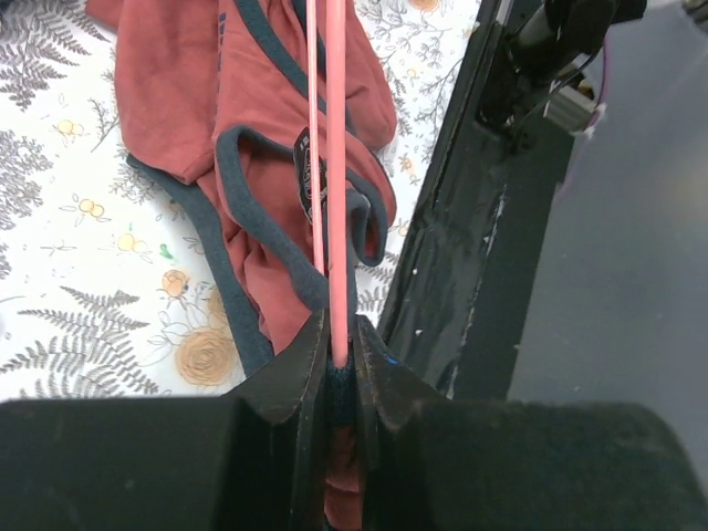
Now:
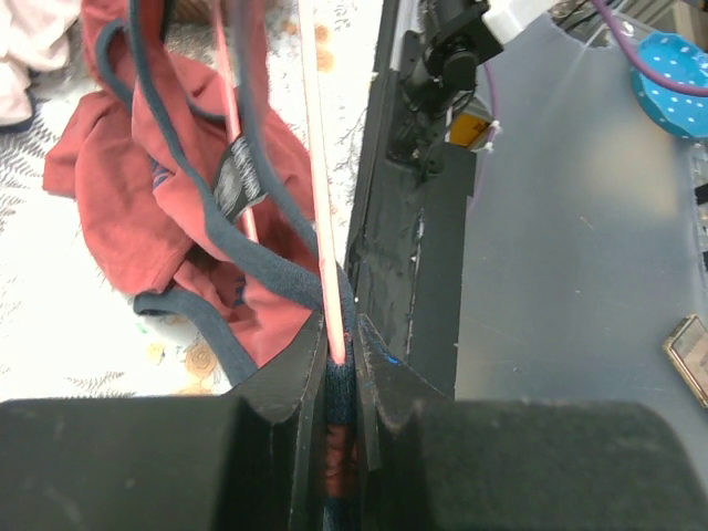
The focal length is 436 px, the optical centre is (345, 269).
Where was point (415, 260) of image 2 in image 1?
[488, 241]
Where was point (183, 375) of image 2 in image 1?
[204, 316]
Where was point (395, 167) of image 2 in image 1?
[482, 132]
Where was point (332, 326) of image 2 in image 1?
moved
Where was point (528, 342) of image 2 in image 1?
[596, 361]
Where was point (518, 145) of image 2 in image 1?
[620, 138]
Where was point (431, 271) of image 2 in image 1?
[504, 257]
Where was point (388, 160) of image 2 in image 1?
[476, 123]
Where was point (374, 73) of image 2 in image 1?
[476, 23]
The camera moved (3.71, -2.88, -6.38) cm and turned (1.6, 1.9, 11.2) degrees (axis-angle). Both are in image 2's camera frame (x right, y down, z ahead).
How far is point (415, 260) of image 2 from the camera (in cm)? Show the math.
Same point in image 1: (488, 241)
Lens distortion: small
Without the rotation = (488, 241) rotated by (-1.6, -1.9, -11.2) degrees = (465, 228)
Disparity in x = 465 - 415 = 50 px
Pixels from centre = 465 - 345 = 120 px
Depth = (focal length * move right - pixels from centre * move ahead) / disparity = (436 * 3.71 - 120 * (-6.38)) / 50 = (1617.56 - (-765.6)) / 50 = 2383.16 / 50 = 47.7 cm
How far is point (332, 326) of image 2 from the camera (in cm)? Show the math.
Same point in image 1: it moved, so can't triangulate
Estimated depth ≈ 11.7 cm
